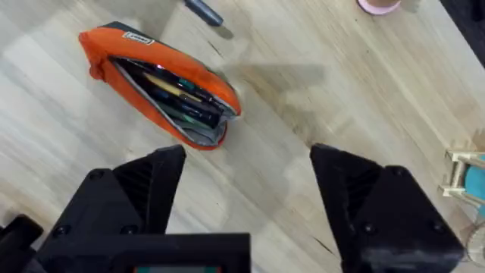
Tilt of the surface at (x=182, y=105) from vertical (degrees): 76°
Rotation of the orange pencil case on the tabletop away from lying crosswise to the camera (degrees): 33°
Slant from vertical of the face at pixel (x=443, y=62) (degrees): 90°
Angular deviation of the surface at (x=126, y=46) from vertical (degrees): 27°
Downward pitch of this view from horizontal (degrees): 76°
